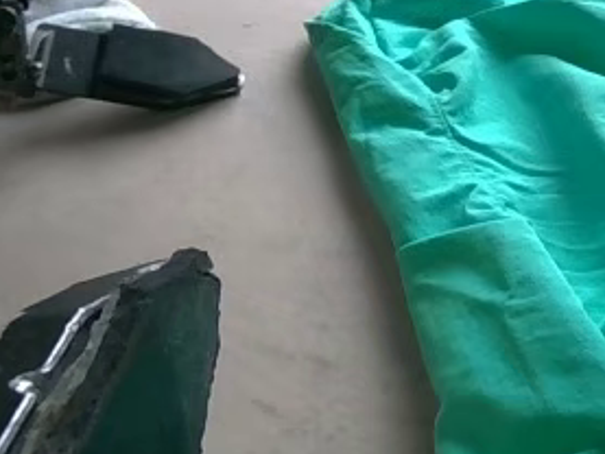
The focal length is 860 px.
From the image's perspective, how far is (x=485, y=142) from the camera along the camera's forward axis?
0.890ft

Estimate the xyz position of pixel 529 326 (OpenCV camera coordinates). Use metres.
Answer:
(0.054, 0.024, 0.198)

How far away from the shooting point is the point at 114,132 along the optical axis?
0.334 meters

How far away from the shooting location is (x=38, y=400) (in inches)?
2.75

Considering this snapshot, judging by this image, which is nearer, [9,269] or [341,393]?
[341,393]

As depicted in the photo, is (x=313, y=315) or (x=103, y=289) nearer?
(x=103, y=289)

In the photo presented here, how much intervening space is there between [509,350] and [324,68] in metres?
0.146

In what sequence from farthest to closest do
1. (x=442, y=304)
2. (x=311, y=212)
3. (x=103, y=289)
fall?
(x=311, y=212), (x=442, y=304), (x=103, y=289)

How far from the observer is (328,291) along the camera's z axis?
252 millimetres

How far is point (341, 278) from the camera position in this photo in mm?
255

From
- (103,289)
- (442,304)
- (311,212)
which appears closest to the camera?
(103,289)

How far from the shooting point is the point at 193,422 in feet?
0.303

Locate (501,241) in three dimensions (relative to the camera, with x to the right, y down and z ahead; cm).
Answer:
(5.2, 0.4, 21.9)

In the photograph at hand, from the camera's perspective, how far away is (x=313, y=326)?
245mm

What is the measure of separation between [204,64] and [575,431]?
8.30 inches

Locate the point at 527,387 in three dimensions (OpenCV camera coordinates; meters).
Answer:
(0.050, 0.036, 0.188)

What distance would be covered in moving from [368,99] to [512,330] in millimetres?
113

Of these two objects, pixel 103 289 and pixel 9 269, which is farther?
pixel 9 269

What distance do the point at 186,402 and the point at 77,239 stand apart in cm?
21.4

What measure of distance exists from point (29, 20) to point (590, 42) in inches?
8.36

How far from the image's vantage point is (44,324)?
0.080 m

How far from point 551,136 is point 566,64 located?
4.0 centimetres

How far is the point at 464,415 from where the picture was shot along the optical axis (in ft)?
0.633
